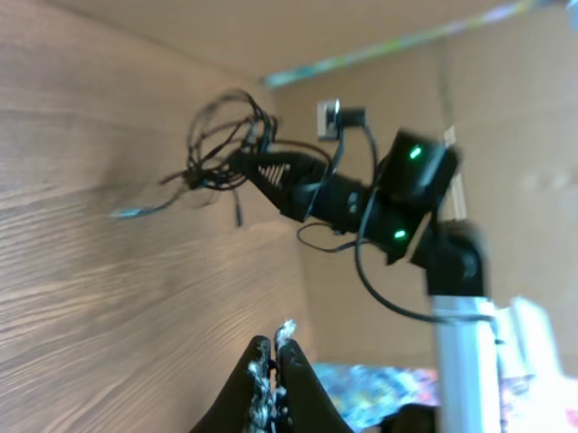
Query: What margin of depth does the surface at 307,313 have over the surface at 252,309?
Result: Approx. 26.0 centimeters
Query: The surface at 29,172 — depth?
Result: Approx. 47.2 centimeters
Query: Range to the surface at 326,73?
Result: Approx. 103.8 centimeters
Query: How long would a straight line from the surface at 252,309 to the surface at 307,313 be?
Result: Approx. 30.2 centimeters
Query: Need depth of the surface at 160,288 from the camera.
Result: Approx. 64.1 centimeters
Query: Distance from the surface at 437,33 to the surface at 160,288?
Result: Approx. 82.7 centimeters
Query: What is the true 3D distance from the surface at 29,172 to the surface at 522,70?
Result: Approx. 94.9 centimeters
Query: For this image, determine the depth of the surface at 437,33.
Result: Approx. 91.5 centimeters
